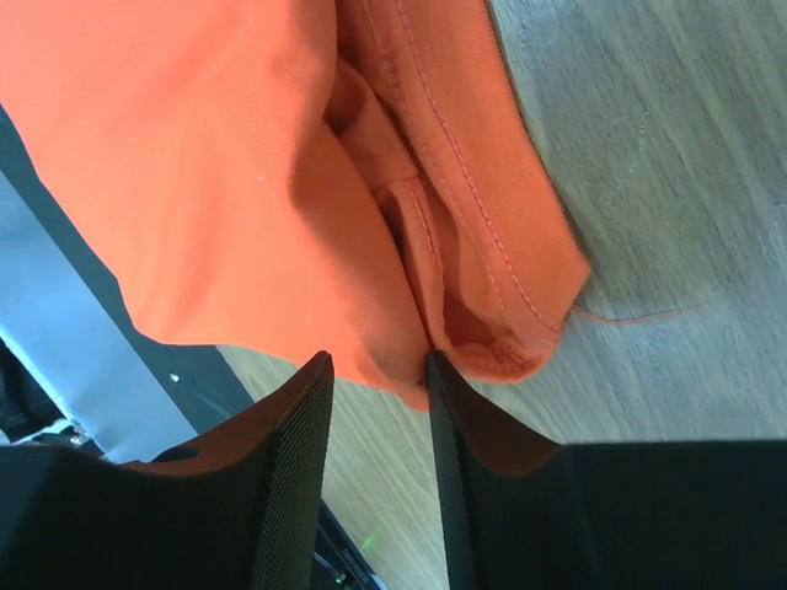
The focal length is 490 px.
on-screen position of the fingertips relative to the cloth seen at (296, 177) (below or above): Below.
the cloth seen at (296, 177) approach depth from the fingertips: 0.035 meters.
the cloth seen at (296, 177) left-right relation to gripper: Left.
